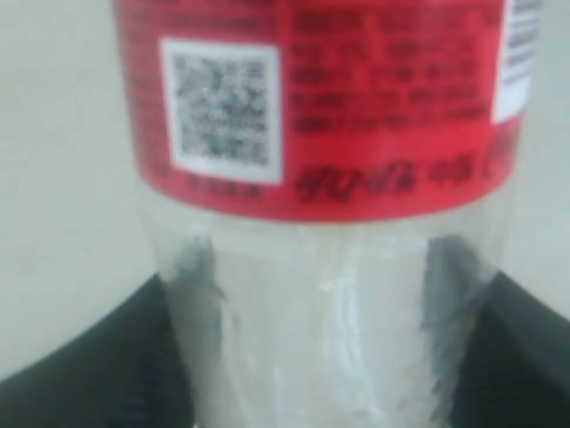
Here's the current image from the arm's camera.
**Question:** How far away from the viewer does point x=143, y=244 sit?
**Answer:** 32 cm or so.

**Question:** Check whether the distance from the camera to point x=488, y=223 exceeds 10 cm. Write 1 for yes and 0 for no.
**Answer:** 1

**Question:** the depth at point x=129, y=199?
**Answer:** Maybe 32 cm.

